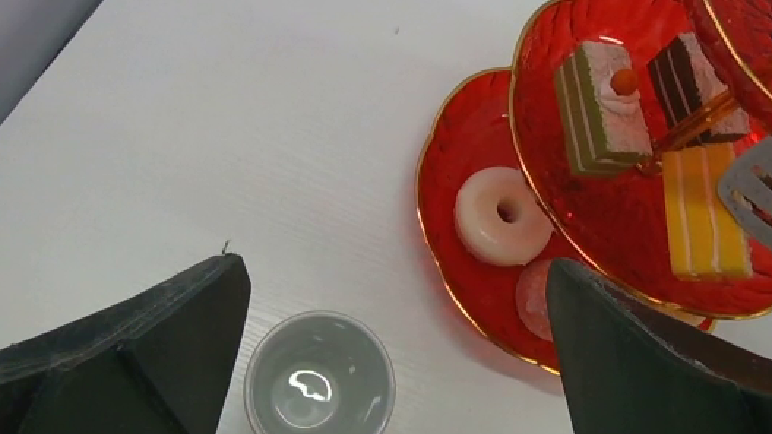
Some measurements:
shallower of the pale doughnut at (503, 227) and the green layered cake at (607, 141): The green layered cake
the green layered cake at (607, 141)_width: 4 centimetres
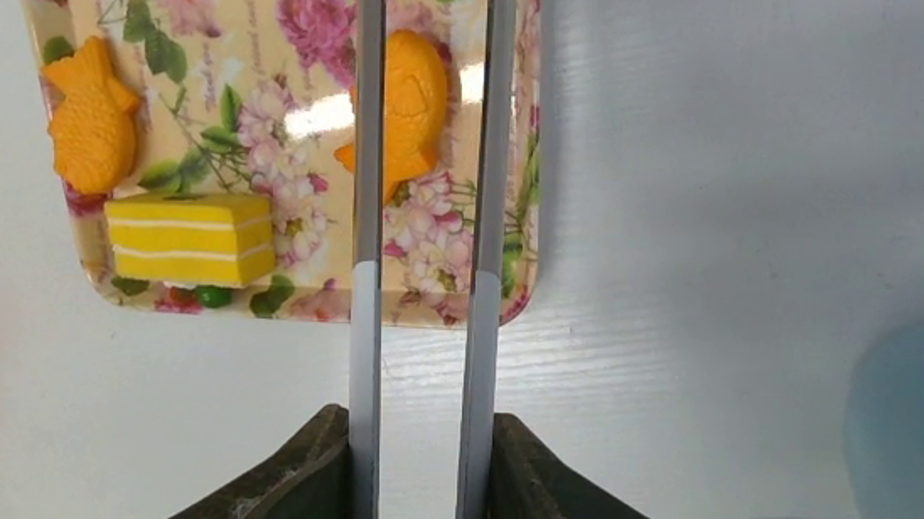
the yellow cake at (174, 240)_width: 4 centimetres
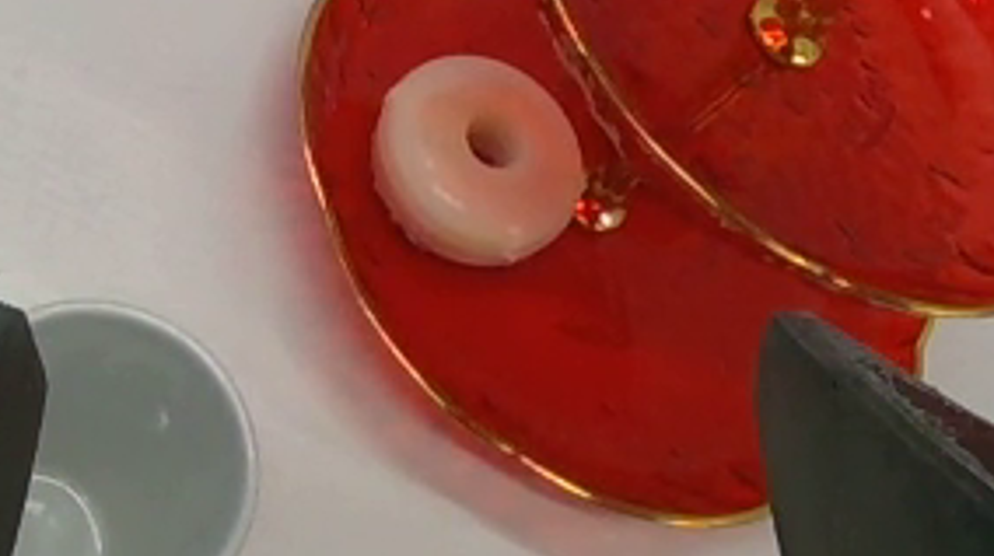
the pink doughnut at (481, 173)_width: 7 centimetres
